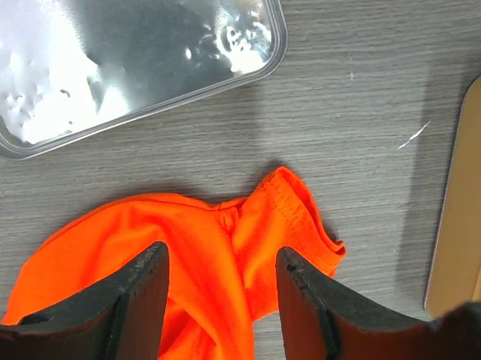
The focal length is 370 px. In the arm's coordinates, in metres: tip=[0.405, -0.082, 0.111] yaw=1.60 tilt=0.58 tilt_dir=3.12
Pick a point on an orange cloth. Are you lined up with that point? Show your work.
Orange cloth: at (226, 237)
Going straight down, the gripper lands at: (218, 192)
Error right in the image ~ 0.004 m
Error up in the image ~ -0.024 m
Image right, in the arm's axes = (cos(yaw), sin(yaw)) = (cos(1.60), sin(1.60)) = (-0.029, 1.000)
Image up, in the arm's axes = (-sin(yaw), cos(yaw)) = (-1.000, -0.029)
Move = error right * image right + error up * image up = 0.004 * (-0.029, 1.000) + (-0.024) * (-1.000, -0.029) = (0.024, 0.005) m
New position = tip + move = (0.405, -0.082) + (0.024, 0.005) = (0.429, -0.077) m
Distance to move = sqrt(0.024**2 + 0.005**2) = 0.025 m
Lined up (within 0.02 m)? 0.025 >= 0.02, so no
